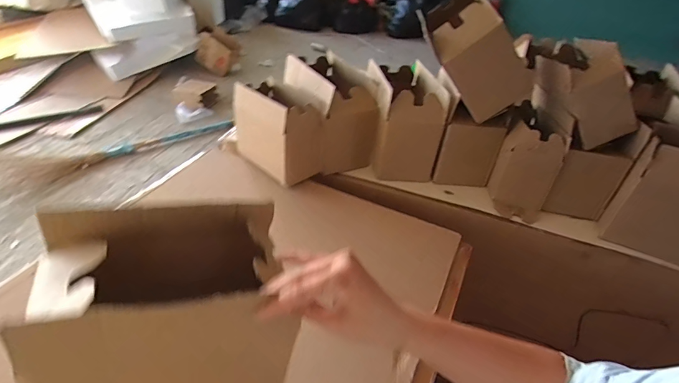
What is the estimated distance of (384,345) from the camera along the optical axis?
0.334 metres

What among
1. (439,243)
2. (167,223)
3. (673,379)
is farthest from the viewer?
(439,243)

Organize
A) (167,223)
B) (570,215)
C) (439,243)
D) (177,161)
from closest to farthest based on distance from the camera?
(167,223), (439,243), (570,215), (177,161)

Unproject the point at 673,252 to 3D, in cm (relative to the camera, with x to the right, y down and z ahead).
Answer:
(75.8, 14.0, 85.2)

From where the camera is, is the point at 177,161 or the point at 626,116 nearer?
the point at 626,116

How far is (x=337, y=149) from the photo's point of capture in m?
0.887

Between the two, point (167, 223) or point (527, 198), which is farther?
point (527, 198)

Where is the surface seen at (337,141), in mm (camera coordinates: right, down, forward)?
(-4, -116, 879)

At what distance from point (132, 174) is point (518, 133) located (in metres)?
2.102

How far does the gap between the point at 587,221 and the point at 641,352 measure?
1.144 feet

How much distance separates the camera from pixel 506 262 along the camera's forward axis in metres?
0.915

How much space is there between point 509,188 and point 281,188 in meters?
0.531

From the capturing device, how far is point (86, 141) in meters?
2.306

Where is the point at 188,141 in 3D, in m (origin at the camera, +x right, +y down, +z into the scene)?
(-0.965, -0.320, 2.392)

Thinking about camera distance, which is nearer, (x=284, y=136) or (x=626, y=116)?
(x=284, y=136)

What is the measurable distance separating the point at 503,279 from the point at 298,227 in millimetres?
536

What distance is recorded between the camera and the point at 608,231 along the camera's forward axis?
85.6 centimetres

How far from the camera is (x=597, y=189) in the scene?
0.815 m

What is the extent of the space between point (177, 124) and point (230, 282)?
7.877ft

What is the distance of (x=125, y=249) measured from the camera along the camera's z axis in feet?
1.225

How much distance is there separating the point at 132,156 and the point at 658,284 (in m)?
2.436

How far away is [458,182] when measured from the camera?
907 millimetres

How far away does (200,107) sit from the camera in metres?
2.686
